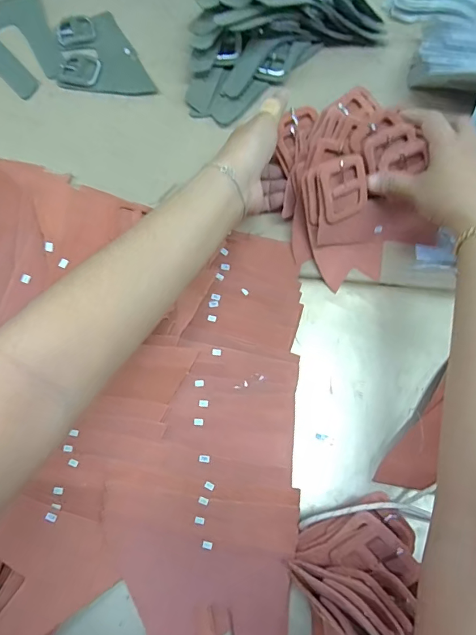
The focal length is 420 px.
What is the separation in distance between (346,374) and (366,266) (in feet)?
0.37

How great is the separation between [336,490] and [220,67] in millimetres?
479

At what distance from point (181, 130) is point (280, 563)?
0.46m

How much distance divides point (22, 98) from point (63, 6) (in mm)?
154

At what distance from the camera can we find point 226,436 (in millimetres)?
357

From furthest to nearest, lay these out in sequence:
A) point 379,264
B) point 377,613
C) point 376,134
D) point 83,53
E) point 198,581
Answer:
point 83,53
point 379,264
point 376,134
point 198,581
point 377,613

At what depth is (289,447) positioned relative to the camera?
0.36 m

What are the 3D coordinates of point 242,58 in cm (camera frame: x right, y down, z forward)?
(0.4, -30.4, 50.2)

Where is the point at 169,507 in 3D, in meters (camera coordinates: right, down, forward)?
(-0.058, 0.157, 0.343)

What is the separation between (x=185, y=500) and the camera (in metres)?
0.34

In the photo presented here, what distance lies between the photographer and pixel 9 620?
0.32 m

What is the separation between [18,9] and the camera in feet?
1.76

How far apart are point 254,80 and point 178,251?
1.036 ft

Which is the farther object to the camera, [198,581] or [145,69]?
[145,69]

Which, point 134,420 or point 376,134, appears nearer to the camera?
point 134,420

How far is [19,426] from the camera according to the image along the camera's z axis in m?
0.20

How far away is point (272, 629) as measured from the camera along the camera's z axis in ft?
1.08

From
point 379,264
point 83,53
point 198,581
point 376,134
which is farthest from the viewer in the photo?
point 83,53

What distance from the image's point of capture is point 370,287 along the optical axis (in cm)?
44.1

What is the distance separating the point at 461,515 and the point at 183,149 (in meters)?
0.44

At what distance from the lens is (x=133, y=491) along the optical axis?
0.35 meters

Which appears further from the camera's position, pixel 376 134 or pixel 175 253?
pixel 376 134

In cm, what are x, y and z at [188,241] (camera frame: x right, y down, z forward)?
(-3.6, -5.5, 30.2)
